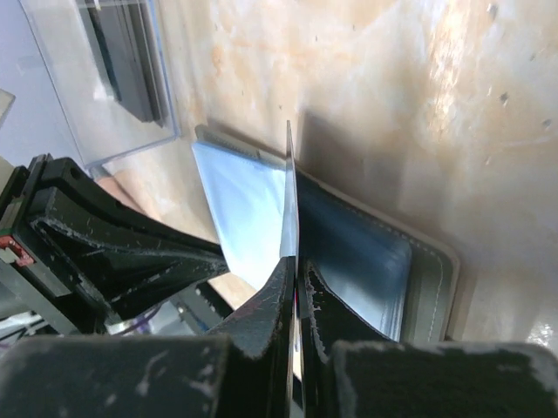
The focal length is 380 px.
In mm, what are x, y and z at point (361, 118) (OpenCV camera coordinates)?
(26, -29, 119)

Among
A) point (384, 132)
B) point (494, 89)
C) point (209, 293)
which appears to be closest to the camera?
point (494, 89)

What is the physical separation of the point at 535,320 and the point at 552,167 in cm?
4.3

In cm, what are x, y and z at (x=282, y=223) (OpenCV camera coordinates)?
(0.2, 0.7, 17.3)

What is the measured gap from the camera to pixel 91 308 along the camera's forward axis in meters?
0.24

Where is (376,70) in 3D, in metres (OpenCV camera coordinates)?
(0.028, -0.040, 0.106)

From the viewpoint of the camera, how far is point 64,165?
215mm

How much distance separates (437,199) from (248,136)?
10.5 centimetres

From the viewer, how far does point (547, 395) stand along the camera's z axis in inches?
1.13

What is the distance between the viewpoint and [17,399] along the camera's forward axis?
0.103 feet

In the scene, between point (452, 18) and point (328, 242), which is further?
point (328, 242)

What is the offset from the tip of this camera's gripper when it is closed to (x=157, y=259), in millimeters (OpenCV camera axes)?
(-83, 10, 93)

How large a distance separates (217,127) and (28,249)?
4.28 inches

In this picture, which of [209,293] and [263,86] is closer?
[263,86]

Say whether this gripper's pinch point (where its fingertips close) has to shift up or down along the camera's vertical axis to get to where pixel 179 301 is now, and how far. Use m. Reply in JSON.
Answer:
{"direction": "down", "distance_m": 0.099}

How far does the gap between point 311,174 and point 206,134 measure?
90mm

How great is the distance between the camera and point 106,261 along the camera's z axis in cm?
23.1

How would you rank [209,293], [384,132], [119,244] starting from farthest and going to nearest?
1. [209,293]
2. [119,244]
3. [384,132]

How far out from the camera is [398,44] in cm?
9.7

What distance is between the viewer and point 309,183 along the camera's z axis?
15.3 centimetres

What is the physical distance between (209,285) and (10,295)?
0.19 meters

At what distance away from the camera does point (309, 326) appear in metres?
0.08

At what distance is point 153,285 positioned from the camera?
0.25 meters

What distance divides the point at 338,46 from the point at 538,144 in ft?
0.21

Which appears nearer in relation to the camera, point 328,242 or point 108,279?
point 328,242

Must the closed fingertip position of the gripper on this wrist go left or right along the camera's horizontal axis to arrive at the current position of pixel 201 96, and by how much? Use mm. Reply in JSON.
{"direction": "left", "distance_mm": 50}

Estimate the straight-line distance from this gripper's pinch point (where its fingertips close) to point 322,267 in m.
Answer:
0.02
